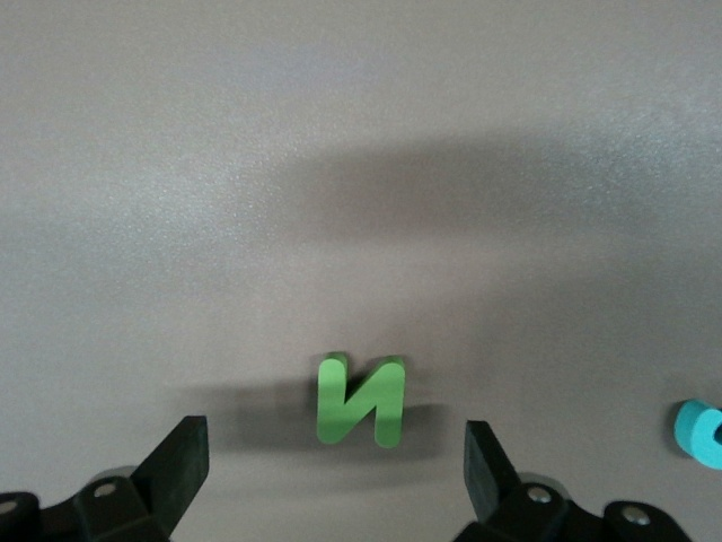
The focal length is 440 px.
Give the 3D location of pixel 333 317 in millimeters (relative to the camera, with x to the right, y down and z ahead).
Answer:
(-11, 15, 154)

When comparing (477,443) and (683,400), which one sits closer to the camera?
(477,443)

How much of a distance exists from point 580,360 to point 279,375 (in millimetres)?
107

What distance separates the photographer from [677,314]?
14.9cm

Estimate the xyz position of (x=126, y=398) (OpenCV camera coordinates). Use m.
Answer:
(-0.089, 0.046, 0.162)

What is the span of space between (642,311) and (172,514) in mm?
163

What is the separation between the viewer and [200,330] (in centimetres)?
15.6

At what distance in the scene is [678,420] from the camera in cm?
15.5

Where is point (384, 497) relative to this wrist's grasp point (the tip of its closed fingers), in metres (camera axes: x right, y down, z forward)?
(0.018, 0.022, 0.002)

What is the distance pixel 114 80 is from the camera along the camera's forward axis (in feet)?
0.462

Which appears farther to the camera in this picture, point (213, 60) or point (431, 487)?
point (431, 487)

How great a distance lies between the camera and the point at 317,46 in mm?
137

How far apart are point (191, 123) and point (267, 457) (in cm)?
12.3

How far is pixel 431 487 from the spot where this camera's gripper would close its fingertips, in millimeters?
40

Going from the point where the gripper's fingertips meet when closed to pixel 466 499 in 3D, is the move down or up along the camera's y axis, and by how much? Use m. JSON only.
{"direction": "down", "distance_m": 0.023}

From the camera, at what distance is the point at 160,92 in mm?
141

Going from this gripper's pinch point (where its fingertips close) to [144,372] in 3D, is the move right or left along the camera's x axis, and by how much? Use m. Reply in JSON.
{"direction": "left", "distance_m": 0.070}

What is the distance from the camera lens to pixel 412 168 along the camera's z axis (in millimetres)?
143

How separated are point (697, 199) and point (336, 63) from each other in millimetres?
125

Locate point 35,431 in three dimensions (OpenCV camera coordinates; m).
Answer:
(-0.126, 0.060, 0.166)

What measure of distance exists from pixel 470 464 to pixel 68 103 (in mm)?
177

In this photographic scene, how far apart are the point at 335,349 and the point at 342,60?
96mm

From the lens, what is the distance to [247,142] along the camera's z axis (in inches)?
5.64

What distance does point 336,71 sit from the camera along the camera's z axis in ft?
0.454
